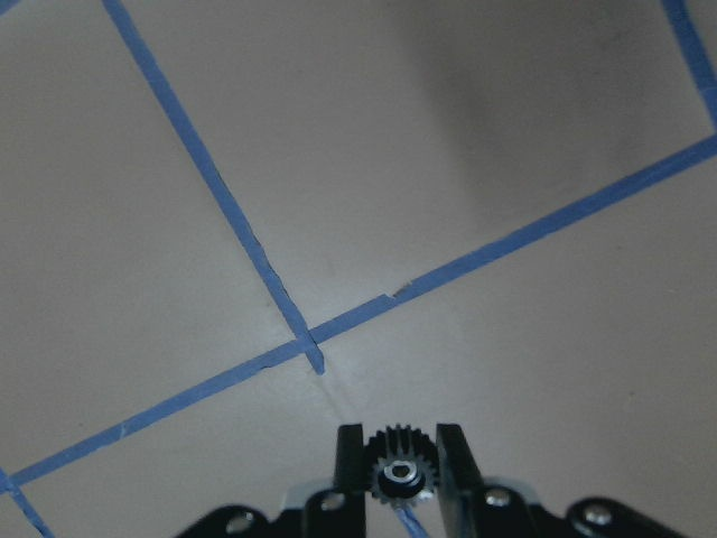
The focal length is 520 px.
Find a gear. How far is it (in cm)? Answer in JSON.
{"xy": [401, 456], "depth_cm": 14.9}
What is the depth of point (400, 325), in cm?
29.9
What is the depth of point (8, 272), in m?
0.315
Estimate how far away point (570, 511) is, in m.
0.106
